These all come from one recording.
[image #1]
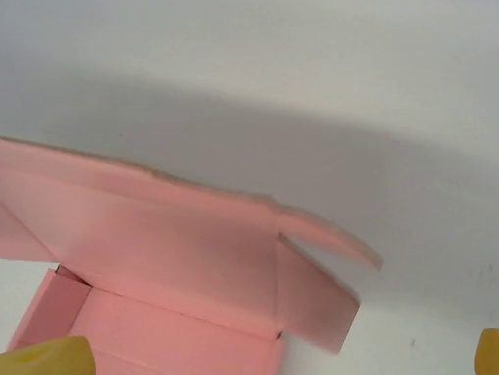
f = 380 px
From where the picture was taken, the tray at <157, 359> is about 248 mm away.
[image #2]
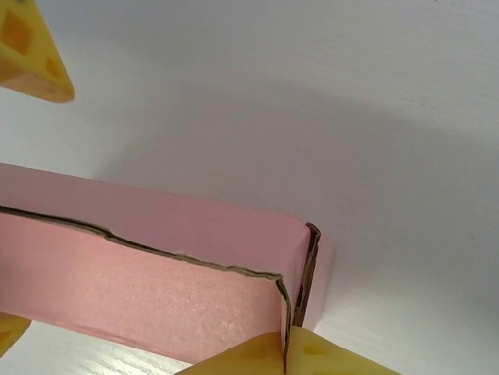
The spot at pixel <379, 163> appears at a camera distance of 195 mm.
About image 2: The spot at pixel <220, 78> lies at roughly 228 mm from the camera.
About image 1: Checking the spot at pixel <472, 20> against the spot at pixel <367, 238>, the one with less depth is the spot at pixel <367, 238>.
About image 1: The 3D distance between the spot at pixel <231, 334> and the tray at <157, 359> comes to 51 mm.
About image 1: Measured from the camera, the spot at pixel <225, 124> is 321 mm away.
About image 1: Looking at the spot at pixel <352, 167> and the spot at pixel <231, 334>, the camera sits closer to the spot at pixel <231, 334>.
